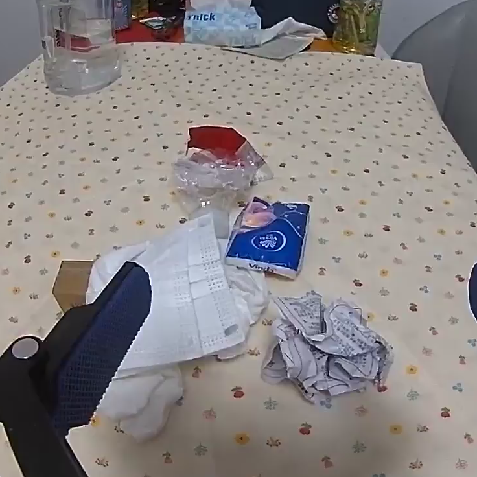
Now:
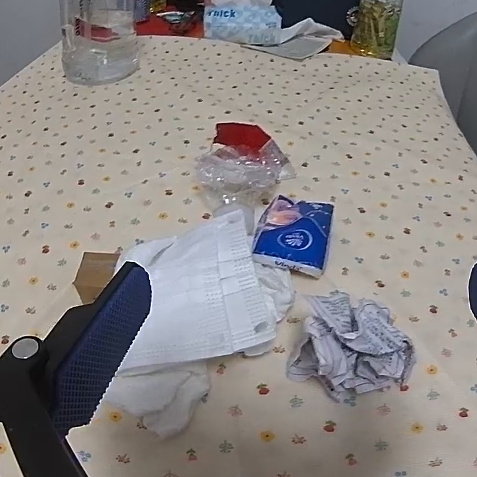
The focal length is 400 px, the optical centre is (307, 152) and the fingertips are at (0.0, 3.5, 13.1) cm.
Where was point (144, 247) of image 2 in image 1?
[119, 253]
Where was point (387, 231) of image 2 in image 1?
[366, 229]
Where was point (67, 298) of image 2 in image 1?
[47, 306]
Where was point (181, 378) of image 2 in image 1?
[155, 381]
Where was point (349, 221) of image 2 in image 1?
[327, 221]
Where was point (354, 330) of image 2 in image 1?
[323, 332]
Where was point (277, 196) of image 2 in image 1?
[252, 198]
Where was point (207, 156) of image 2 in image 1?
[182, 161]
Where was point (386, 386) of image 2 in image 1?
[362, 387]
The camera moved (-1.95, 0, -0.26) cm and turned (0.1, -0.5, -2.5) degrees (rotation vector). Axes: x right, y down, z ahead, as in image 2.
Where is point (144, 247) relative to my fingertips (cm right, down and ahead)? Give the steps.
In image 1: (119, 253)
Lens distortion: too large to triangulate
Depth ≈ 23.4 cm
Right of the camera ≈ -10.4 cm
Down from the camera ≈ 6.0 cm
Offset = (right, down, depth) - fingertips = (-10.4, 6.0, 23.4) - (0.0, 3.5, 13.1) = (-10.4, 2.5, 10.3) cm
Between the fingers? no
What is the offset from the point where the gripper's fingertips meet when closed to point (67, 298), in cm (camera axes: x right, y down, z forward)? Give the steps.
In image 1: (47, 306)
Lens distortion: too large to triangulate
Depth ≈ 23.1 cm
Right of the camera ≈ -17.0 cm
Down from the camera ≈ 10.3 cm
Offset = (right, down, depth) - fingertips = (-17.0, 10.3, 23.1) - (0.0, 3.5, 13.1) = (-17.0, 6.8, 10.0) cm
Between the fingers? no
